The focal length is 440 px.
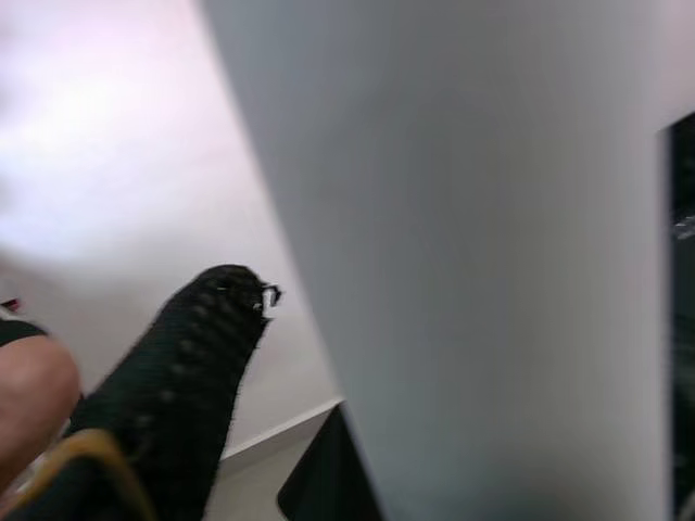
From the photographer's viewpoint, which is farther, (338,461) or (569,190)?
(338,461)

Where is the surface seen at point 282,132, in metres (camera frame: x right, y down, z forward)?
(-0.005, -0.009, 0.034)

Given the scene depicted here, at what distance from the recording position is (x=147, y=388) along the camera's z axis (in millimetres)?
65

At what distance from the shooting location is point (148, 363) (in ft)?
0.220

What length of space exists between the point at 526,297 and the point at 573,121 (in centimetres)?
1.4

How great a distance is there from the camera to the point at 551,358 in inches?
1.47

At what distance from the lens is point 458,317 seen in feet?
0.118

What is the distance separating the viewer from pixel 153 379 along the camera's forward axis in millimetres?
66

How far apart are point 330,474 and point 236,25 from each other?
0.061 m

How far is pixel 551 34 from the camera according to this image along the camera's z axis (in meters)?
0.027

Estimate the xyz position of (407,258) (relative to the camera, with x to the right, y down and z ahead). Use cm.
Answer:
(0.5, 0.0, 3.4)

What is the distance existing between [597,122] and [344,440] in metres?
0.054

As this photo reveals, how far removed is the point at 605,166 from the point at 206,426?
0.215ft

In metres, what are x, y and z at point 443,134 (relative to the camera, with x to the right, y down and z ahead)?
(0.007, -0.008, 0.030)

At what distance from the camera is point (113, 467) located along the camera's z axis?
61 millimetres

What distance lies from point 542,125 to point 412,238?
0.012 m

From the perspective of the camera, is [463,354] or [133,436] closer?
[463,354]

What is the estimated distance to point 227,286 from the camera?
0.277 feet

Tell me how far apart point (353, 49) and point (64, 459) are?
0.208 feet

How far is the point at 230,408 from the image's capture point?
7.6 centimetres
